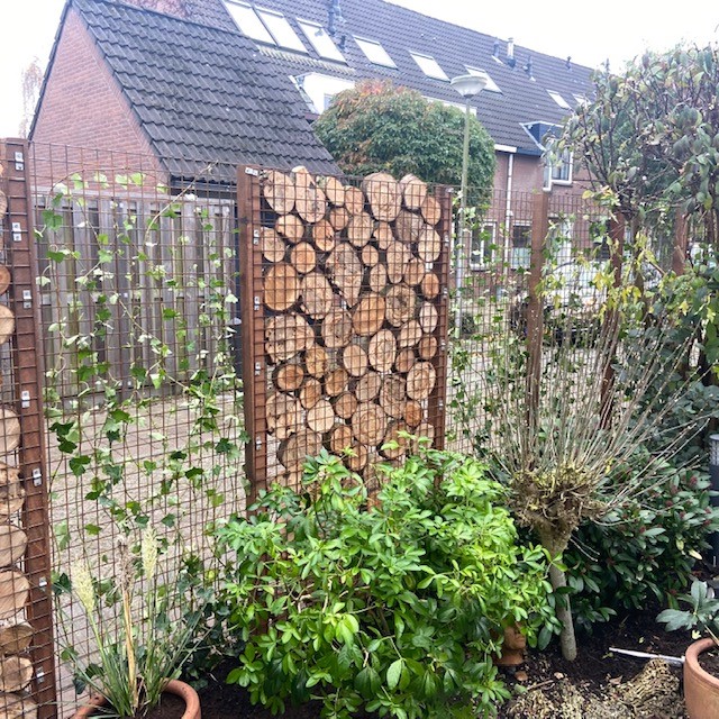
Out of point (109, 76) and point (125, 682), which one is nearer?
point (125, 682)

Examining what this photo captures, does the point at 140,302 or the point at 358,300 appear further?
the point at 358,300

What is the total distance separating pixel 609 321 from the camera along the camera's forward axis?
4.52 meters

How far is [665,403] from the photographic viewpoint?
14.0 feet

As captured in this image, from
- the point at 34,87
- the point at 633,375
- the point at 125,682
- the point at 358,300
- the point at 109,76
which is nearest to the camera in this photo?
the point at 125,682

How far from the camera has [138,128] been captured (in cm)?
949

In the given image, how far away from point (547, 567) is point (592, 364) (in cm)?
147

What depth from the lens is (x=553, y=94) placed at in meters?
23.3

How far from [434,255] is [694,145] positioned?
1.56 metres

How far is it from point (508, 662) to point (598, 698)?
1.25ft

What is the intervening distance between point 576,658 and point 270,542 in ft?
5.46

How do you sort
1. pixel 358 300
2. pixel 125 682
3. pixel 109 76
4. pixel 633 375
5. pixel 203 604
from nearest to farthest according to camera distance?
pixel 125 682, pixel 203 604, pixel 358 300, pixel 633 375, pixel 109 76

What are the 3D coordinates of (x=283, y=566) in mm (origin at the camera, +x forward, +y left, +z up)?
(2396, 255, -698)

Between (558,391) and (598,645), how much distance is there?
1.20 meters

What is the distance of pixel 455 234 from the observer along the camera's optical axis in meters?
4.19

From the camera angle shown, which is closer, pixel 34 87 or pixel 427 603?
pixel 427 603

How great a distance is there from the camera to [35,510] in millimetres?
2363

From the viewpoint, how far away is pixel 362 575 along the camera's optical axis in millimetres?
2285

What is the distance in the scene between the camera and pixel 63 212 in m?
2.52

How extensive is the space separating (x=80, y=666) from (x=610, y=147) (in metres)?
4.26

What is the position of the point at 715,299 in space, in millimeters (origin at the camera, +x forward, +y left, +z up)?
(3908, -1954, 330)

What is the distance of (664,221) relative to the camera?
4855 millimetres

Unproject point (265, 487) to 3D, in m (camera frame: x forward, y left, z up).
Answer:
(3.01, 0.40, -0.54)
